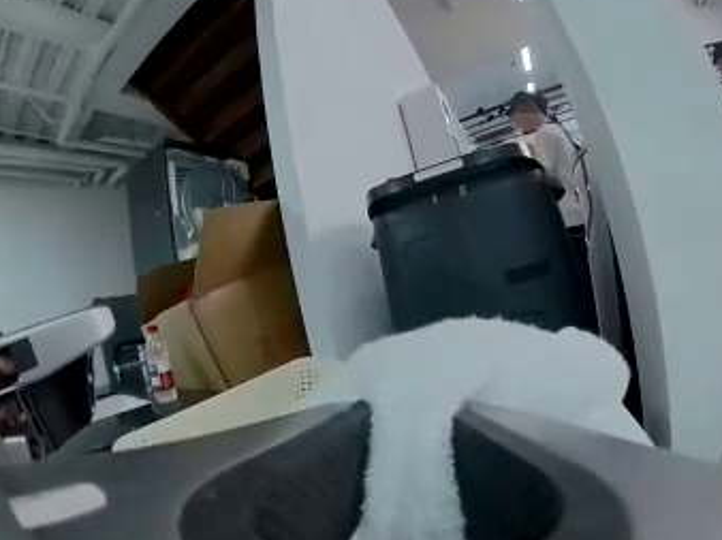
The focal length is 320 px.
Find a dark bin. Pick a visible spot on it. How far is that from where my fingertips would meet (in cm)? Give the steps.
Where the fingertips would meet: at (386, 391), depth: about 10.7 cm
Dark bin: at (473, 240), depth: about 82.8 cm
Forward = object depth - fingertip depth = 82.8 - 10.7 = 72.1 cm
Right of the fingertips: about 18.0 cm
Down from the fingertips: about -5.1 cm
Distance = sqrt(forward^2 + right^2 + down^2) = sqrt(72.1^2 + 18.0^2 + (-5.1)^2) = 74.5 cm
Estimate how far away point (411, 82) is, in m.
2.595
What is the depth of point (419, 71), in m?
3.064
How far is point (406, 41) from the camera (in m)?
2.930
